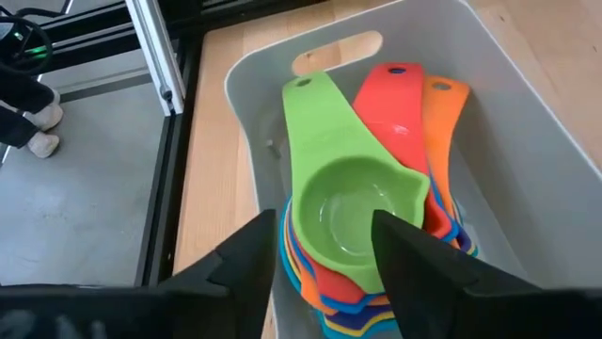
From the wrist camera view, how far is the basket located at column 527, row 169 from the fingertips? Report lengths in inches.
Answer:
about 4.1 inches
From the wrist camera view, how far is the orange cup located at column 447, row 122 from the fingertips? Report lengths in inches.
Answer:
about 3.1 inches
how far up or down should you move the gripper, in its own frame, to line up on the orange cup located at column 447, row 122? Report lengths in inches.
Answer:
up 1.0 inches
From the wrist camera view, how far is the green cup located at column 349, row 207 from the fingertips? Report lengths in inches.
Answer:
about 0.7 inches
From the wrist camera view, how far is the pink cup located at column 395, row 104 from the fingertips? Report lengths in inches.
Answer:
about 2.8 inches
